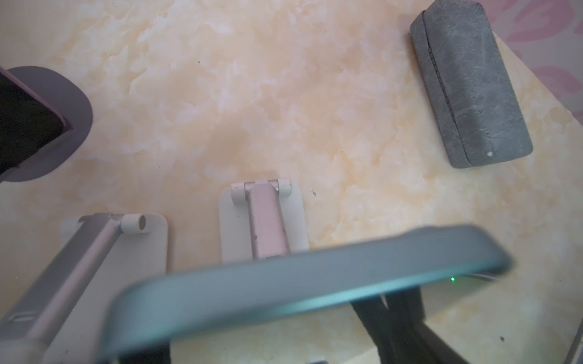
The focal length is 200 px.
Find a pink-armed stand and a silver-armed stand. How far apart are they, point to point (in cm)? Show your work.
Pink-armed stand: pixel (268, 220), depth ≈ 12.4 cm
Silver-armed stand: pixel (91, 246), depth ≈ 11.2 cm
Gap across the image ≈ 9.6 cm
Depth gap = 12.4 - 11.2 = 1.2 cm
Total distance = sqrt(gap across the image^2 + depth gap^2) = sqrt(9.6^2 + 1.2^2) = 9.7 cm
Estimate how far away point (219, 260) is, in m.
0.155
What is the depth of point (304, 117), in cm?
19.2
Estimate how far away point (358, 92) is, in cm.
20.7
